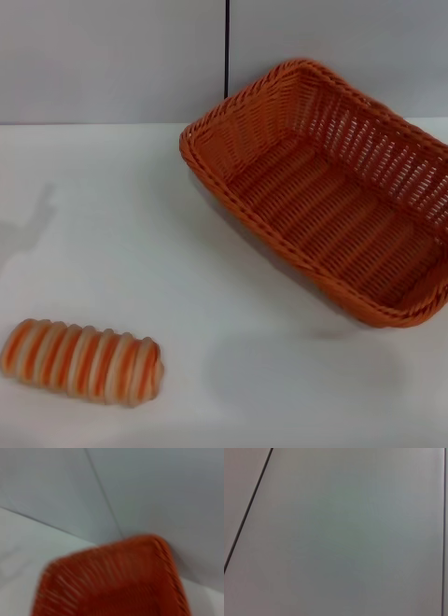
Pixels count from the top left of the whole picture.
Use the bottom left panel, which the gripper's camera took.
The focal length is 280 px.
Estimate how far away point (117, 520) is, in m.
0.488
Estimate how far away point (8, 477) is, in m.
0.631
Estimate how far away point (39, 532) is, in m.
0.733
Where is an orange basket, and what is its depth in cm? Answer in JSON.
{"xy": [116, 592], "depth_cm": 52.3}
